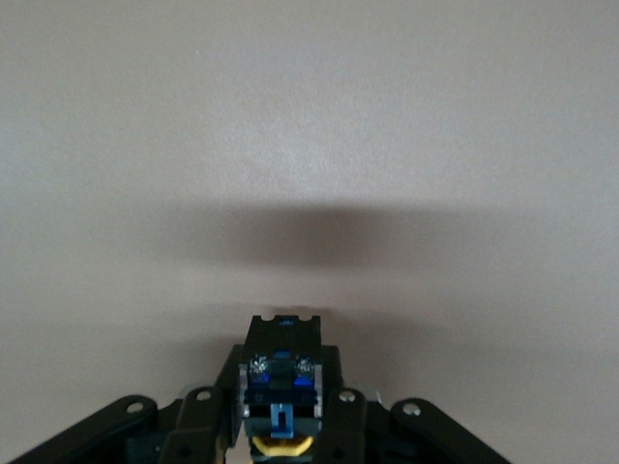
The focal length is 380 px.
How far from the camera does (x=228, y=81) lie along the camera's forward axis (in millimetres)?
174

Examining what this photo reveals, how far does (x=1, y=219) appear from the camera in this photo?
187mm

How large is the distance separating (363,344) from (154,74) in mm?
163

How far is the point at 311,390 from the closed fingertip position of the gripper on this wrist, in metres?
0.030

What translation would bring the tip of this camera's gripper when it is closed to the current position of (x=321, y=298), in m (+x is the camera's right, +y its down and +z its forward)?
(0.016, -0.028, 0.018)

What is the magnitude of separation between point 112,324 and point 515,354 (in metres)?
0.201

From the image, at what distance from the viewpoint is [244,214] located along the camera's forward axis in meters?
0.180

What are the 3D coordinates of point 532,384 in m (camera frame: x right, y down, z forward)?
(0.108, 0.074, 0.181)

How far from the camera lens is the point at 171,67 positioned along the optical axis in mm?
174

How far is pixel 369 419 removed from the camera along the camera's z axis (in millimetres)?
113

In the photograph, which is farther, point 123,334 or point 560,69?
point 123,334

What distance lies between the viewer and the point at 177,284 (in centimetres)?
18.5

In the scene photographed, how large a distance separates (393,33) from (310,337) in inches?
5.47

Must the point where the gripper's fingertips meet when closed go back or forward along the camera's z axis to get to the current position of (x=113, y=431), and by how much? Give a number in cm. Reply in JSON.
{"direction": "back", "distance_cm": 6.4}

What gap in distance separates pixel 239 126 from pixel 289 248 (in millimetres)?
63

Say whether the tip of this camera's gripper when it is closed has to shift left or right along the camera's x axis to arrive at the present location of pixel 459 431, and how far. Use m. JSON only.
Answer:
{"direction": "right", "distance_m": 0.051}

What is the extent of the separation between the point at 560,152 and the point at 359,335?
0.126 meters

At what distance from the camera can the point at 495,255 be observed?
0.575 feet

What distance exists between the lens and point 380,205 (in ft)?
0.577

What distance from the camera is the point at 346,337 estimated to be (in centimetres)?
18.3

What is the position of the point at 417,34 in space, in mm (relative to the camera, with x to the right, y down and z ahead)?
(47, -90, 167)

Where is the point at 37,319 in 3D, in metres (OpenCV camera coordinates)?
(-0.142, 0.044, 0.191)

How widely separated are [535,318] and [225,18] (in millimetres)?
202

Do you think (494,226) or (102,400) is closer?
(494,226)
